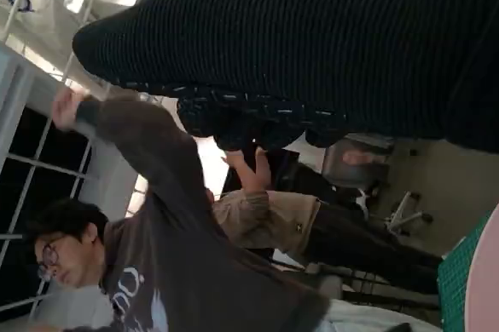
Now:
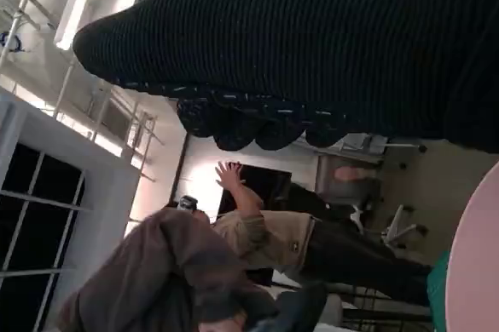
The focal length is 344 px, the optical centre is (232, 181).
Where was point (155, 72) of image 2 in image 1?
on the gripper
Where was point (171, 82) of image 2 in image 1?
on the gripper
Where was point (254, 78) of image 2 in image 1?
on the gripper
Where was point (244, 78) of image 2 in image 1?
on the gripper
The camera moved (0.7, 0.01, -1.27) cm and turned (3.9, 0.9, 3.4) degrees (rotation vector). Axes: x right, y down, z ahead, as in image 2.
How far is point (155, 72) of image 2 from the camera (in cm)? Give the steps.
In image 1: it moves with the camera, so can't triangulate
Depth ≈ 8.7 cm
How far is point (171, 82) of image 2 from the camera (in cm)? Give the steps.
In image 1: it moves with the camera, so can't triangulate
Depth ≈ 8.8 cm
